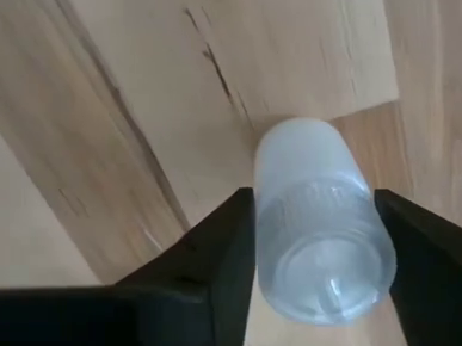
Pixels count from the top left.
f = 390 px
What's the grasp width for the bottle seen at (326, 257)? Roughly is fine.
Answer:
Close to 0.03 metres.
